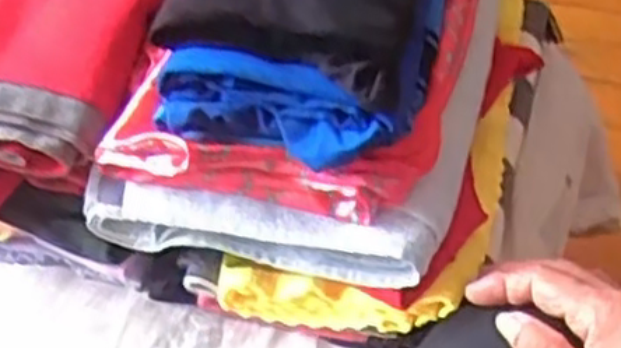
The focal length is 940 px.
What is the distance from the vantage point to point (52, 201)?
0.612 metres

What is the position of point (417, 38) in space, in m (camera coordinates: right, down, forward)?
(0.065, -0.082, 0.569)

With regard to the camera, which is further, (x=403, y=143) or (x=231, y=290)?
(x=231, y=290)

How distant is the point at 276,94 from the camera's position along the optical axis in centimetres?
51.9

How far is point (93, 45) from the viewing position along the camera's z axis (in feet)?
1.918

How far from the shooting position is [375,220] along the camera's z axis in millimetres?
524

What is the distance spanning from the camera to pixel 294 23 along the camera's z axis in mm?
523

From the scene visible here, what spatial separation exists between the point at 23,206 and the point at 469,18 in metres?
0.322

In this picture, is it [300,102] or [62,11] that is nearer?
[300,102]

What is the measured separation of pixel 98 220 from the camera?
57.8cm

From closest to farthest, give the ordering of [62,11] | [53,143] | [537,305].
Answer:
[537,305], [53,143], [62,11]

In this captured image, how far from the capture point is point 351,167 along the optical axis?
1.699 feet

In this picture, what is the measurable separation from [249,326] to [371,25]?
0.216 meters

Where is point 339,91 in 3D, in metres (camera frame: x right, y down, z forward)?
(0.015, -0.044, 0.506)

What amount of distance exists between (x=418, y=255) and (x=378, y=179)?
4.7 centimetres

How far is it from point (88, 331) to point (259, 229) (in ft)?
0.488

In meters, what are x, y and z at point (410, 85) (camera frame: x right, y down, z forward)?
(0.058, -0.052, 0.550)

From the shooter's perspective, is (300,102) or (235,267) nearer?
(300,102)

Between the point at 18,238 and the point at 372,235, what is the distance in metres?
0.264

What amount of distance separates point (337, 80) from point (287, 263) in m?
0.119

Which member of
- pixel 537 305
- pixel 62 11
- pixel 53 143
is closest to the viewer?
pixel 537 305

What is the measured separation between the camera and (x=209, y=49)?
53.1 centimetres

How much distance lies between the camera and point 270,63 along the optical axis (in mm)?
521
